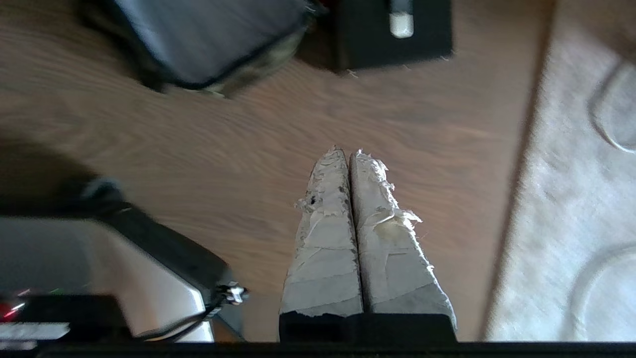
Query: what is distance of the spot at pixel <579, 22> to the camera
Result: 62 cm
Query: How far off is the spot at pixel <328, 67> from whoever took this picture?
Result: 60 cm
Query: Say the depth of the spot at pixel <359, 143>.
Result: 64 cm
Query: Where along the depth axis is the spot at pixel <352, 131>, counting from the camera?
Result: 63 cm
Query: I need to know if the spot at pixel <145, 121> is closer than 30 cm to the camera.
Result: no
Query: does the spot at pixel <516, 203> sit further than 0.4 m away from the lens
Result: yes
